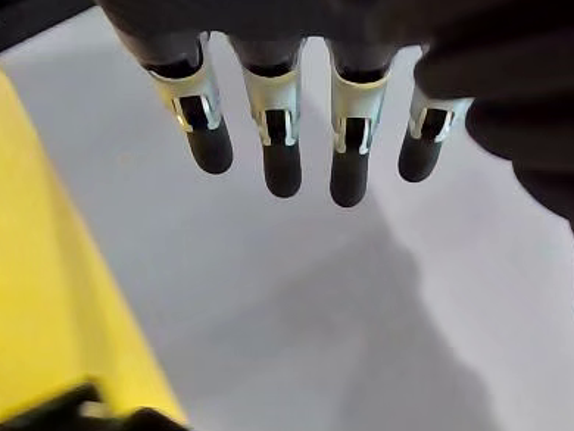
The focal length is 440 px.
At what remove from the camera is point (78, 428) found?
0.17 metres

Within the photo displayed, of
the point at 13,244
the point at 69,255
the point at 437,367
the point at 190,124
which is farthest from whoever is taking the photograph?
the point at 437,367

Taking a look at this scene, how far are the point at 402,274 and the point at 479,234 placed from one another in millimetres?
125

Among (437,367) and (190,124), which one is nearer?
(190,124)

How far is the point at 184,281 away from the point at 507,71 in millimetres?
571

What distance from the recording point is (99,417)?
184mm

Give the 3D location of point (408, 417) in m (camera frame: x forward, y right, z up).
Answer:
(0.543, 0.153, -0.259)

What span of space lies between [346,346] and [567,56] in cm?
54.6

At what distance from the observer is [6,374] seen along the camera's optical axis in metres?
0.15

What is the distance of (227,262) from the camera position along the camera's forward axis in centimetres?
60.4

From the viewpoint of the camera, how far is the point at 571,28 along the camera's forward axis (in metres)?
0.06

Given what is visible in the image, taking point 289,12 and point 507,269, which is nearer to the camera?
point 289,12

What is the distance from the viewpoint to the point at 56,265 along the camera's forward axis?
9.72 inches

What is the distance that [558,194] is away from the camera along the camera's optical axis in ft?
0.28

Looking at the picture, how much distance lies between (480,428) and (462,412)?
0.03 meters

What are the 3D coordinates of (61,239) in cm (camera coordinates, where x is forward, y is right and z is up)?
(27.9, -12.4, -1.4)

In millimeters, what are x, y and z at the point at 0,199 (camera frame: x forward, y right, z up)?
(237, -130, 6)

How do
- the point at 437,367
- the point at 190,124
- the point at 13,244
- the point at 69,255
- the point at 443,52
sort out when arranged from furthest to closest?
the point at 437,367
the point at 69,255
the point at 13,244
the point at 190,124
the point at 443,52

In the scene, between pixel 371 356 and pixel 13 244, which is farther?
pixel 371 356

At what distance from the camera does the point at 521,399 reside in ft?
1.76

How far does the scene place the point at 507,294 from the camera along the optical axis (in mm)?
570

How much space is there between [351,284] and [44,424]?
461 mm

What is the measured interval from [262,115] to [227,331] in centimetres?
48.6
